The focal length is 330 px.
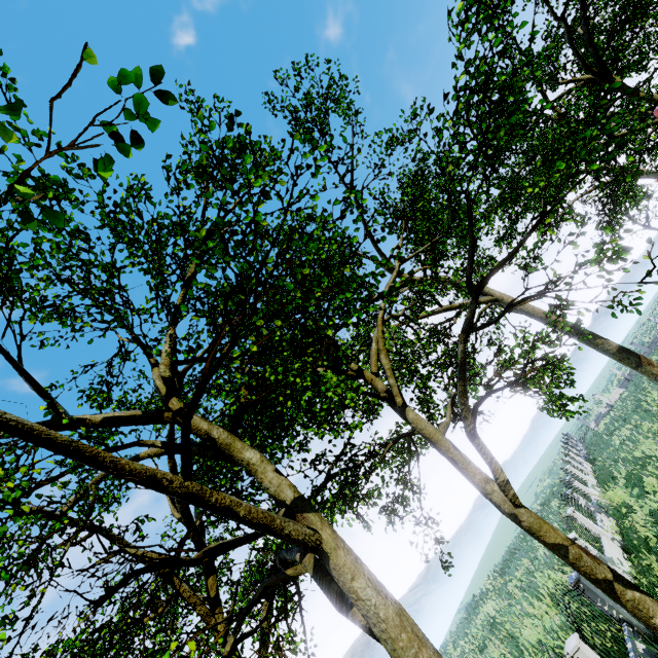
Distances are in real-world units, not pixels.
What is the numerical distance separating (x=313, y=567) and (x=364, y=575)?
142cm

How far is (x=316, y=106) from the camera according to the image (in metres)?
24.7

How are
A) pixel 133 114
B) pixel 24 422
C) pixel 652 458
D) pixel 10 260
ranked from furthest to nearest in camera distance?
1. pixel 652 458
2. pixel 10 260
3. pixel 24 422
4. pixel 133 114

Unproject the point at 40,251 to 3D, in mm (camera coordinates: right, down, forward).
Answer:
(-5225, -1406, 5961)

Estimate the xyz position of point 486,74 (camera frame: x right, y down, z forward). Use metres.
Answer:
(2.83, -4.56, 5.90)

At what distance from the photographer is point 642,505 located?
15.6 metres

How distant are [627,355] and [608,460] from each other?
8613 millimetres

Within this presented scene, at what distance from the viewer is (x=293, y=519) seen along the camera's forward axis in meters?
6.07

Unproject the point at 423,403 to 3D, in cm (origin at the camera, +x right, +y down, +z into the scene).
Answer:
(370, 293, 1295)

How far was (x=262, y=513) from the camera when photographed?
17.7 ft

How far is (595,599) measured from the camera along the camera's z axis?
9656 millimetres

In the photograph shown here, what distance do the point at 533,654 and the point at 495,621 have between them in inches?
319

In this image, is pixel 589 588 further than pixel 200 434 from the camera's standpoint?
Yes

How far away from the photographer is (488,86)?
5.38 meters

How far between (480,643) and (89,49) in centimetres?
3341

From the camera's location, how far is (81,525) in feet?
26.9

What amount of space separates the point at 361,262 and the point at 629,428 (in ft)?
90.9

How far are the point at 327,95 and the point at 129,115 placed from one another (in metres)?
29.2

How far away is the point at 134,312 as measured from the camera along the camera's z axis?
664 centimetres

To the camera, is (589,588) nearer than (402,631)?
No

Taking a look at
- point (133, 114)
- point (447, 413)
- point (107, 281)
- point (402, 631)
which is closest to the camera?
point (133, 114)

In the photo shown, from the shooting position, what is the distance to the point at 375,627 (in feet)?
15.1

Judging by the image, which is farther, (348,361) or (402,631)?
(348,361)
